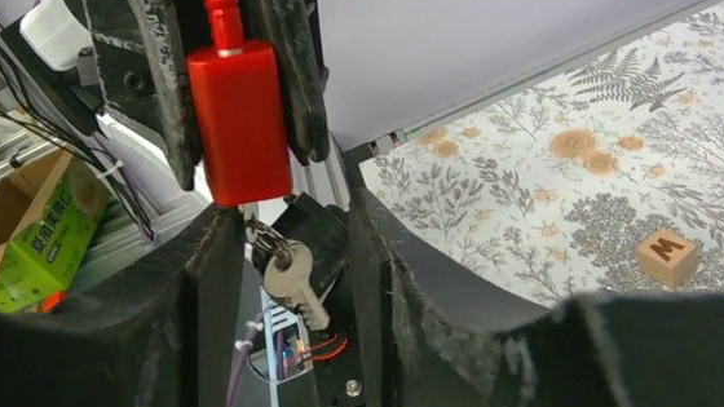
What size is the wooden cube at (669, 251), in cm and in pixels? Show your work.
Actual span ~ 3.9 cm
Opposite edges: (655, 280), (678, 236)
Span in the image = sqrt((678 - 655)**2 + (280 - 236)**2) = 50 px
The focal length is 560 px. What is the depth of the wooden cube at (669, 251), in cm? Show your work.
Depth = focal length * actual span / span in the image = 560 * 3.9 / 50 = 43.7 cm
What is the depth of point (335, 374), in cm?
50.5
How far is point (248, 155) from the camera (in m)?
0.110
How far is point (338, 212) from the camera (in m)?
0.490
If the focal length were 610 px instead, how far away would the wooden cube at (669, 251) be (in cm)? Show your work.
Depth = focal length * actual span / span in the image = 610 * 3.9 / 50 = 47.6 cm
